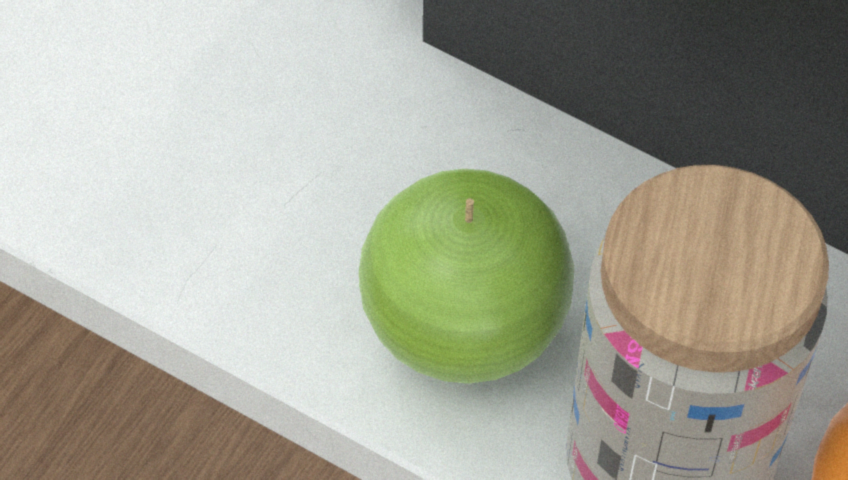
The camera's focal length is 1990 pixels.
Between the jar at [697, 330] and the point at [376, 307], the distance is 13.8 centimeters.
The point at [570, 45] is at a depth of 71.8 centimeters.
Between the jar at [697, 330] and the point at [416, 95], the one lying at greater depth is the point at [416, 95].
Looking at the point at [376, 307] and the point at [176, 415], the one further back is the point at [176, 415].
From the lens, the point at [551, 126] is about 74.6 centimeters away.
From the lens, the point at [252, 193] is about 72.8 centimeters away.
